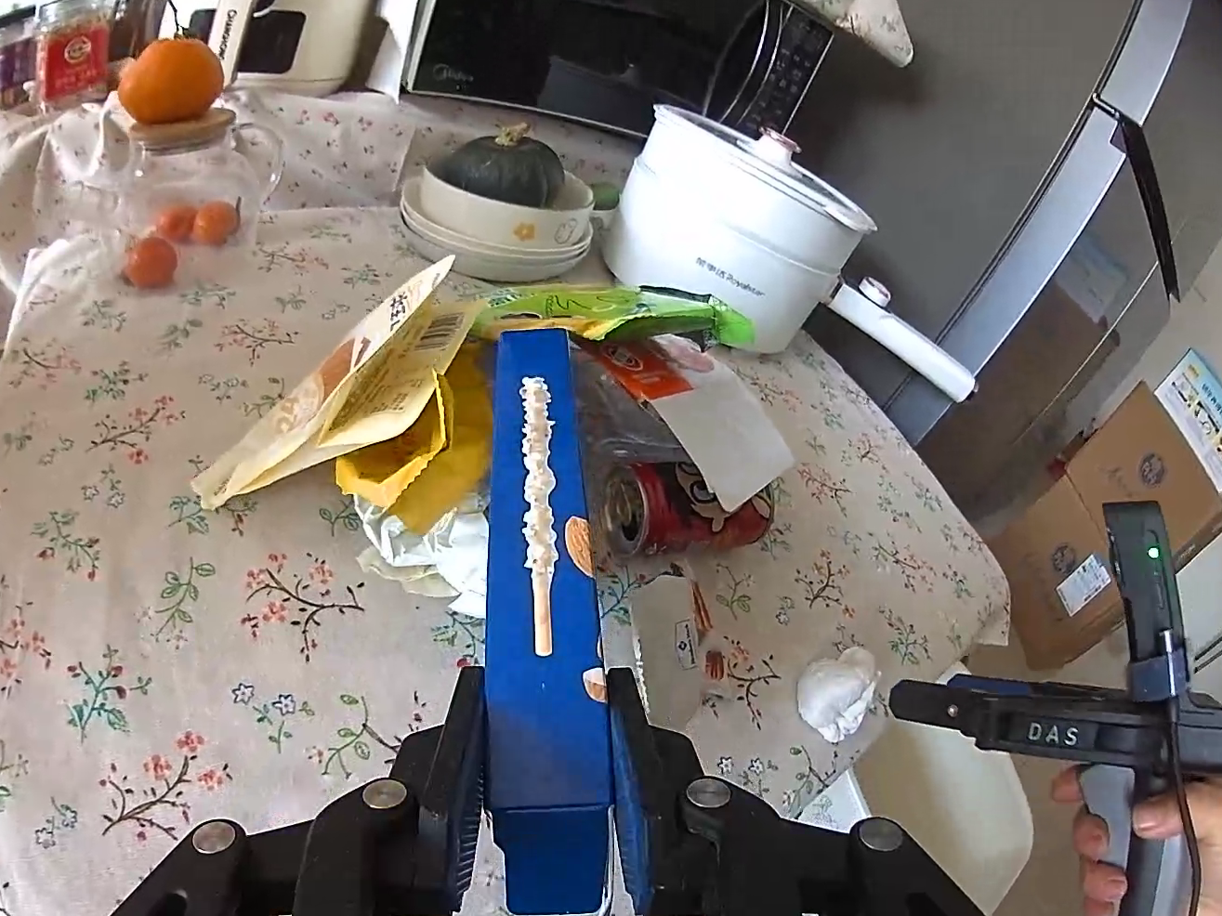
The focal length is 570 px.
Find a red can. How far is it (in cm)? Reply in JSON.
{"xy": [662, 505], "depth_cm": 28.5}
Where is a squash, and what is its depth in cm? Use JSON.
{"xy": [518, 170], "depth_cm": 40.1}
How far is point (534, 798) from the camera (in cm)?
10.0
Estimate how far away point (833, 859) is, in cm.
6.7
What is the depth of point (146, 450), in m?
0.256
